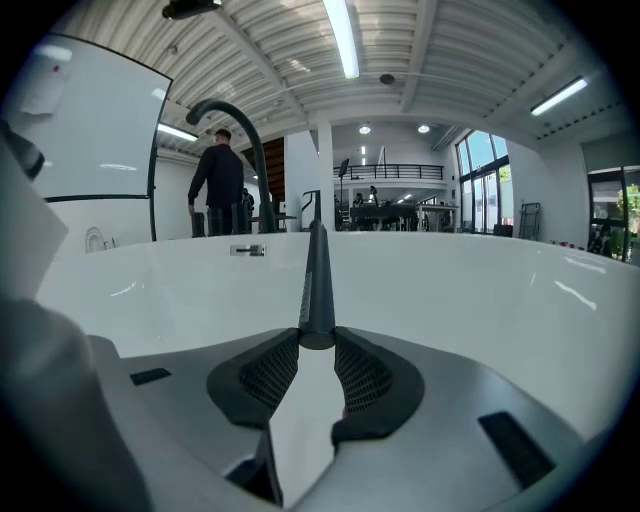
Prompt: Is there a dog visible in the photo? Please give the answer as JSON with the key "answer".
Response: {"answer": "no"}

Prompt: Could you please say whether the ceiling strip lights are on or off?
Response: They are on

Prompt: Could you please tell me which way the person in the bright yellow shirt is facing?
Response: The person's shirt is actually dark, not bright yellow, and they are facing away from the camera.

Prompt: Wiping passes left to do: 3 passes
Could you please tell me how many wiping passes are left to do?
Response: There are 3 passes left to do.

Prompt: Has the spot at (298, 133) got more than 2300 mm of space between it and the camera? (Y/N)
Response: Y

